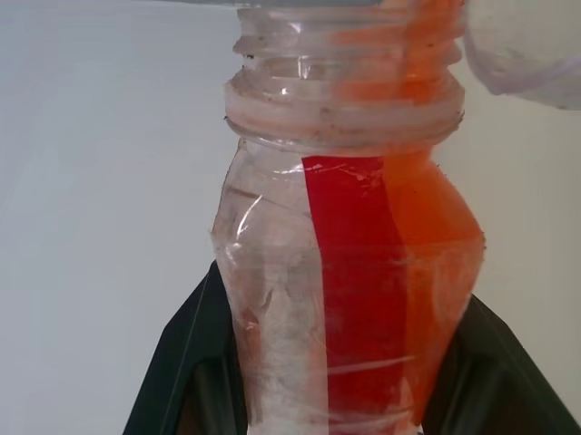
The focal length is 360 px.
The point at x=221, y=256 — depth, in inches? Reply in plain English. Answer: The camera sees the point at x=221, y=256 at a depth of 2.8 inches.
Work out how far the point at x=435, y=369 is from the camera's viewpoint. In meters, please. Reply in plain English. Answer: The point at x=435, y=369 appears at a camera distance of 0.065 meters.
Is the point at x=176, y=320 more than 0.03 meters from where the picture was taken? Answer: yes
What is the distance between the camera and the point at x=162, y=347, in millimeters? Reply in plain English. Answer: The distance between the lens and the point at x=162, y=347 is 62 millimeters.
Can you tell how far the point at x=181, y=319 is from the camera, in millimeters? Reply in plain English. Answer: The estimated depth of the point at x=181, y=319 from the camera is 67 millimeters.
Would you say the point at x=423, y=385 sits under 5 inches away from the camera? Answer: yes
